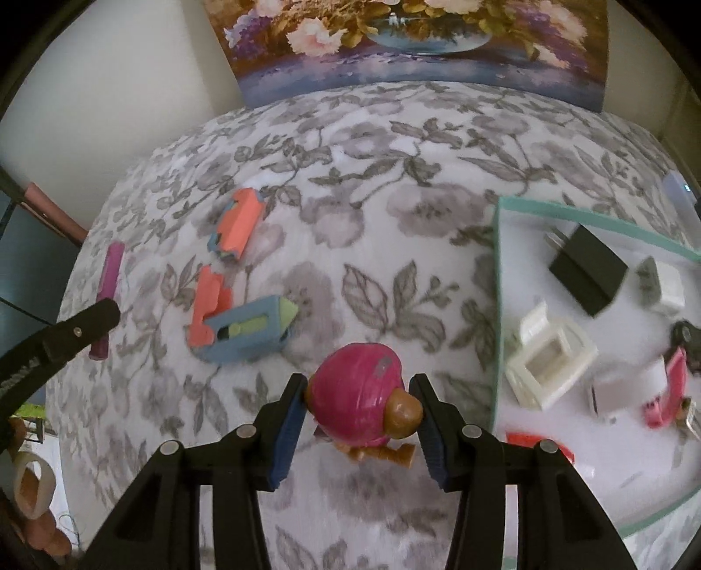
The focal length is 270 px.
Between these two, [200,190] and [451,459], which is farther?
[200,190]

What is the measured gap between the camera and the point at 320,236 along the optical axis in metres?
0.206

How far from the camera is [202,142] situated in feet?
1.143

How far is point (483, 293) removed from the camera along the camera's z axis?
0.535 ft

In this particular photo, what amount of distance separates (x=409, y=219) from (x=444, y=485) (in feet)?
0.580

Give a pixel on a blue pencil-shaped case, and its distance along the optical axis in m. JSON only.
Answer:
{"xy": [252, 329], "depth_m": 0.174}

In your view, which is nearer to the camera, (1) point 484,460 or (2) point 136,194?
(1) point 484,460

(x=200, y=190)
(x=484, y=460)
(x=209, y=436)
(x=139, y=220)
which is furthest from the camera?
(x=139, y=220)

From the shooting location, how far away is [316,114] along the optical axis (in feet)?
0.930

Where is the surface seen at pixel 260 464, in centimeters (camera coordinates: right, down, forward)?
(-2.8, 4.6, 6.7)

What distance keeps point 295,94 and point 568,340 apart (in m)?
0.466

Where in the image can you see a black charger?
[587, 268]

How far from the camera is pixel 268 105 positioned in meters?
0.335

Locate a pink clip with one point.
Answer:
(668, 395)

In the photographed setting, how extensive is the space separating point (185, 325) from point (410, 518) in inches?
9.32

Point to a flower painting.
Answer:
(416, 44)

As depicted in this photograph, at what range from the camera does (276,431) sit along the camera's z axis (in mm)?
79

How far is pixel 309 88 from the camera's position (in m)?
0.310

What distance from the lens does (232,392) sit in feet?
0.586

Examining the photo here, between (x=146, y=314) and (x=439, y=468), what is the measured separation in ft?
0.997

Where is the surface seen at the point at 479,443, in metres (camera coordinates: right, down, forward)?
(0.038, 0.041, 0.069)

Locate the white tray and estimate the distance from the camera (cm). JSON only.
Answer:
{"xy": [497, 281], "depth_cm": 13.6}
